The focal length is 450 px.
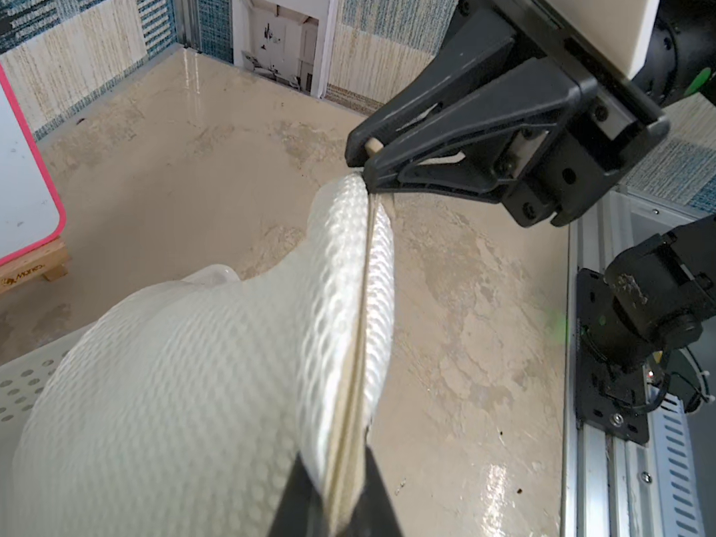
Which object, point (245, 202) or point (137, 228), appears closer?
point (137, 228)

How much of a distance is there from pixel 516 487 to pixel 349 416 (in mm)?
415

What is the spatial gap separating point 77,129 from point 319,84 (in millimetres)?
380

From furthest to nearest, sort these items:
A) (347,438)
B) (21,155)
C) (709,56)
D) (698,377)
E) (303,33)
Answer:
(303,33), (698,377), (21,155), (709,56), (347,438)

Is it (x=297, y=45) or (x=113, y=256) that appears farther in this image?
(x=297, y=45)

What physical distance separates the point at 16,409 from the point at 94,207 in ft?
0.829

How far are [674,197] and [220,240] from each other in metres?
0.693

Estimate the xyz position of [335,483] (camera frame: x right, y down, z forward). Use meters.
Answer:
(-0.004, 0.036, 0.087)

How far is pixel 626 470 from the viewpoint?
0.480 metres

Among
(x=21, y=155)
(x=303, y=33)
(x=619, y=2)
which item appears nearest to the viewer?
(x=619, y=2)

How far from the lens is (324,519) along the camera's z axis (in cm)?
7.7

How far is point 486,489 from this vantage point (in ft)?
1.461

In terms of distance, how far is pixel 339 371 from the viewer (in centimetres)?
10.3

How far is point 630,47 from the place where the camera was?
161 millimetres

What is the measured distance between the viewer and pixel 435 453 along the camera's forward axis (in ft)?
1.491

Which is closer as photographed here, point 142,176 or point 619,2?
point 619,2

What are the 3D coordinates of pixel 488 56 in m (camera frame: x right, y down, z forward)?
(0.052, -0.080, 0.175)

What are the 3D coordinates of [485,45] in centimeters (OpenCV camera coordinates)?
(5.1, -8.5, 17.6)

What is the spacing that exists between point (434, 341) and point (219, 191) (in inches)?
12.81

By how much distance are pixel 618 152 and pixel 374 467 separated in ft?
0.505

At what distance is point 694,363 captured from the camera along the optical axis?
56.5 centimetres

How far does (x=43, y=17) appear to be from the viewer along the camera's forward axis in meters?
0.523

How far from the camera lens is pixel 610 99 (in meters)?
0.169
